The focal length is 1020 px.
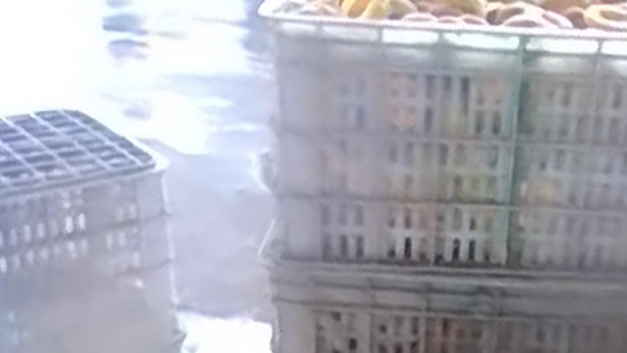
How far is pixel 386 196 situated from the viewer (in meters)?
1.096

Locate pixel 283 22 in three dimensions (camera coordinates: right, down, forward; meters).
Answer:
(-0.028, -0.154, 1.052)

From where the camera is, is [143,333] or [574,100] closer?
[574,100]

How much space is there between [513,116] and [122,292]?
67.5 cm

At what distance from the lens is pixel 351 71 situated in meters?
1.059

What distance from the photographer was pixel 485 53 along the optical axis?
1035 mm

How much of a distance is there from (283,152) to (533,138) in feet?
0.877

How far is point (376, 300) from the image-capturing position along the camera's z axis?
113.5cm

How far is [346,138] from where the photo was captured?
1080mm

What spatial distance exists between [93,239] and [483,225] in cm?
61.3

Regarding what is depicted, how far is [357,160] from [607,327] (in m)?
0.338

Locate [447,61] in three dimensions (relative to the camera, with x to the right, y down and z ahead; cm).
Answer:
(13.7, -11.8, 104.3)

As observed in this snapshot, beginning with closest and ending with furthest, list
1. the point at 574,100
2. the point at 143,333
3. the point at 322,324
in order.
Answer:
the point at 574,100, the point at 322,324, the point at 143,333

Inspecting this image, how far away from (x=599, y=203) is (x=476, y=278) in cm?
16.1

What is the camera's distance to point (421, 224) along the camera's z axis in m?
1.109

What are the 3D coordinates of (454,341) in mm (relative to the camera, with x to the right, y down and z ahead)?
(159, 187, 1143)

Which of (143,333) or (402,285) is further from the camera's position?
(143,333)

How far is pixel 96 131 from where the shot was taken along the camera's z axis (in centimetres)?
158.5

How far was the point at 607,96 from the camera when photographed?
40.12 inches

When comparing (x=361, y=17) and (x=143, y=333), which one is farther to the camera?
(x=143, y=333)

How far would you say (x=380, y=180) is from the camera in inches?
43.07

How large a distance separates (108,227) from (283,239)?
402mm

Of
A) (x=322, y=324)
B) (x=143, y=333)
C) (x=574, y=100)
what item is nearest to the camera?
(x=574, y=100)
